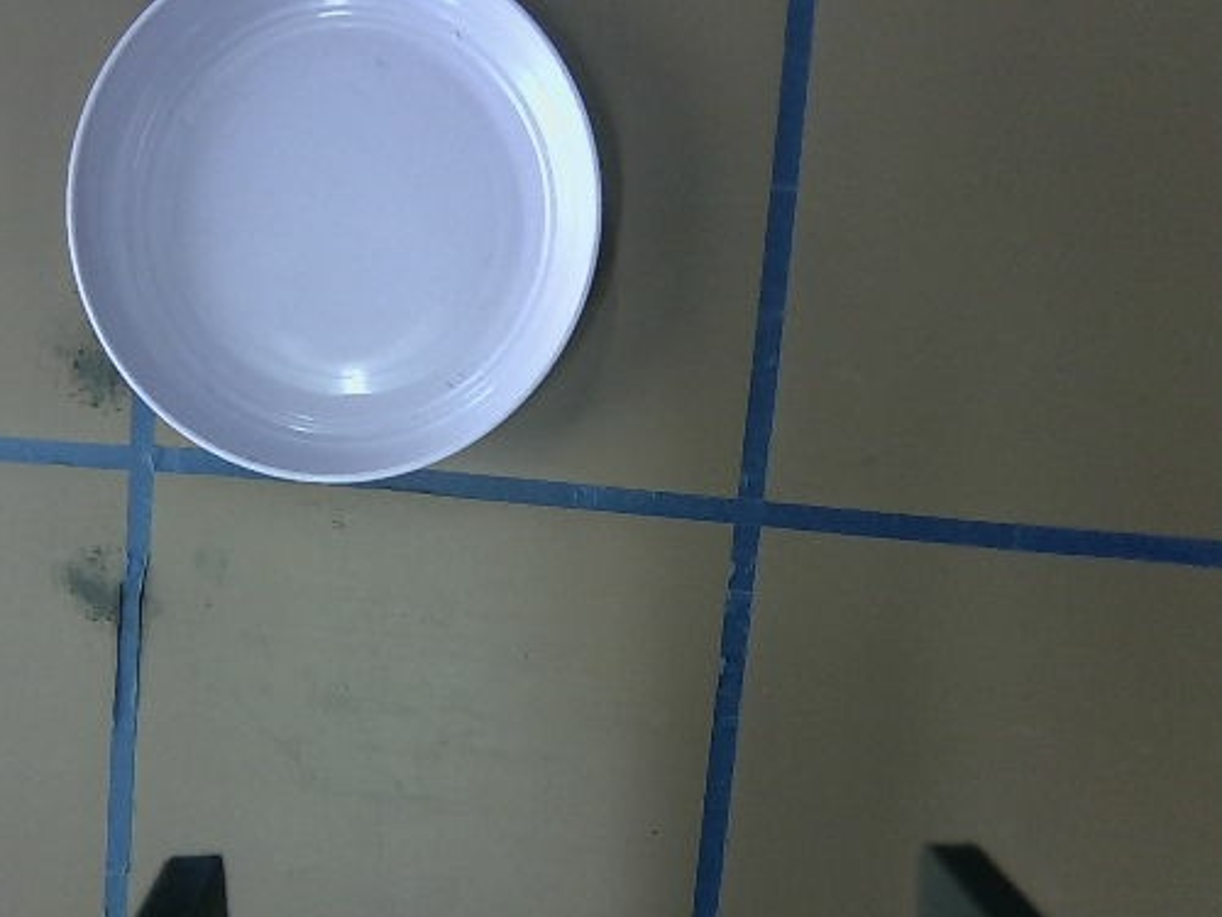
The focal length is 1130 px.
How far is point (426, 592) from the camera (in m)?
0.443
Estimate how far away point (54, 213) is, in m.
0.446
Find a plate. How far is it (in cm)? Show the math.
Location: (336, 167)
Endpoints: (67, 205), (600, 205)
Apparent size = 600 - 67 = 533 px
Real size ≈ 19.7 cm
Depth = focal length * real size / apparent size = 1130 * 19.7 / 533 = 41.8 cm
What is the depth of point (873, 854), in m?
0.433
